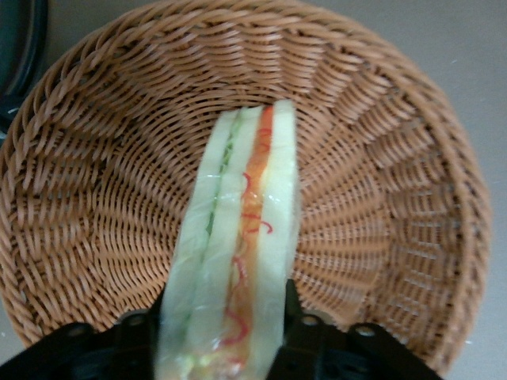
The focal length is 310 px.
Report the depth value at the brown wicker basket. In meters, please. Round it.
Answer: 0.21 metres
